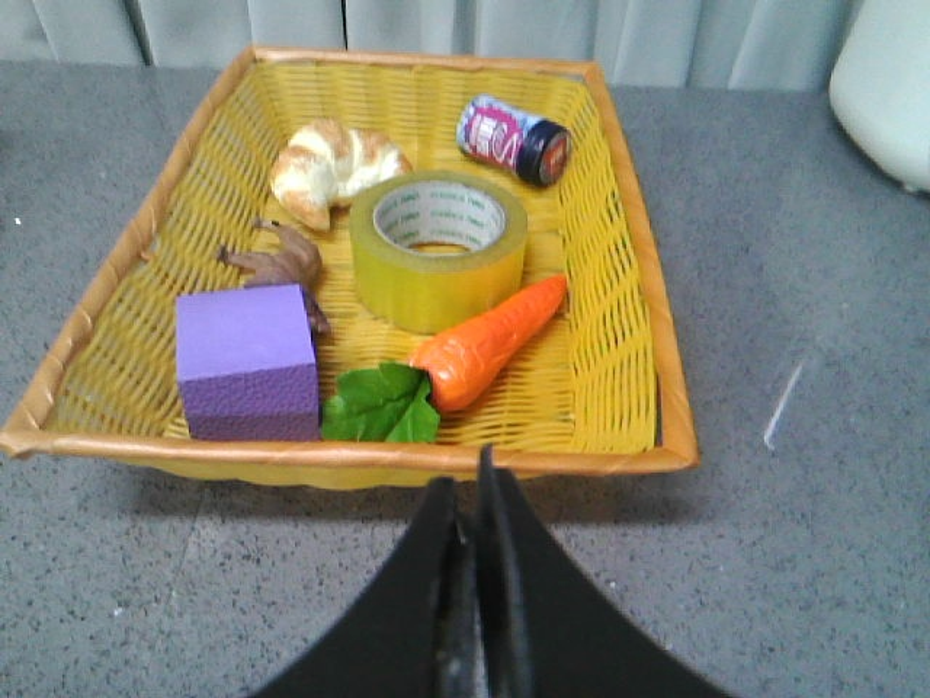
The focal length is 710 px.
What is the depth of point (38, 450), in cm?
28.6
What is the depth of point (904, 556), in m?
0.35
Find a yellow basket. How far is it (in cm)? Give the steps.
Position in the image: (589, 400)
Opposite edges: (107, 258), (663, 284)
Span in pixels = √((663 - 107)² + (284 - 258)²) = 557 px
Actual span ≈ 29.6 cm
Depth = focal length · actual span / span in pixels = 710 · 29.6 / 557 = 37.7 cm
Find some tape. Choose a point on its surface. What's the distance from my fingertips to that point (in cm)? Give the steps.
Where the fingertips would meet: at (479, 528), depth ≈ 11.7 cm
Tape: at (425, 287), depth ≈ 40.5 cm
Forward = object depth - fingertip depth = 40.5 - 11.7 = 28.8 cm
Right of the fingertips ≈ -2.3 cm
Down from the fingertips ≈ -5.7 cm
Straight-line distance = √(forward² + right² + down²) = √(28.8² + (-2.3)² + (-5.7)²) = 29.4 cm
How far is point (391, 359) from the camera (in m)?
0.42
